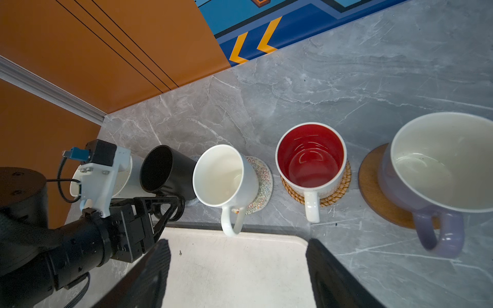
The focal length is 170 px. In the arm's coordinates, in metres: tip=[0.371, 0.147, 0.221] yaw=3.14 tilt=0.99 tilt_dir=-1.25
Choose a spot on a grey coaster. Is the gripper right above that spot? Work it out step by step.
Grey coaster: pixel (193, 201)
Going straight down, the gripper lands at: (296, 241)
Offset right in the image ≈ -0.203 m
Offset up in the image ≈ 0.071 m
Image right, in the arm's axes = (cos(yaw), sin(yaw)) = (cos(3.14), sin(3.14)) = (-1.000, 0.002)
Image up, in the arm's axes = (-sin(yaw), cos(yaw)) = (-0.002, -1.000)
Move = offset right × image right + offset up × image up = -0.203 × (-1.000, 0.002) + 0.071 × (-0.002, -1.000) = (0.203, -0.071) m
New position = tip + move = (0.371, 0.147) + (0.203, -0.071) = (0.574, 0.076) m
Length of the move = √(0.203² + (-0.071)²) = 0.215 m
Lined up (within 0.02 m)? 0.215 ≥ 0.02, so no
